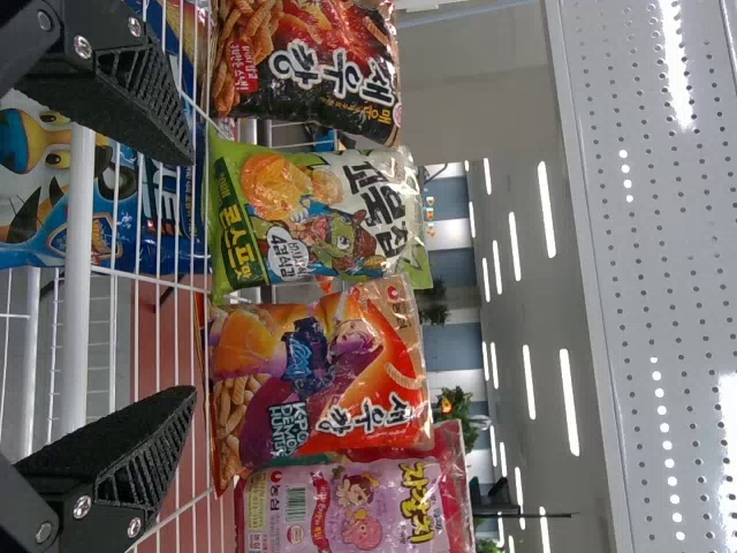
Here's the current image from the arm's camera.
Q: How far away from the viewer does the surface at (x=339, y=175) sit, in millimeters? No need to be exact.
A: 445 millimetres
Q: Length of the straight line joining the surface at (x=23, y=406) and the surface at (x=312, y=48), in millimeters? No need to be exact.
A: 508 millimetres
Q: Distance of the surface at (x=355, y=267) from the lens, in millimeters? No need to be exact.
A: 420 millimetres
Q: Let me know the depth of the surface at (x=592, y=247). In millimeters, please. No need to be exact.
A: 434 millimetres
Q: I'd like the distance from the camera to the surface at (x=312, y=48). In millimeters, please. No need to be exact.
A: 431 millimetres
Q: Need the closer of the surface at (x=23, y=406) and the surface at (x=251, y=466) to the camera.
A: the surface at (x=251, y=466)
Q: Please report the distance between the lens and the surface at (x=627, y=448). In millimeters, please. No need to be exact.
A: 404 millimetres
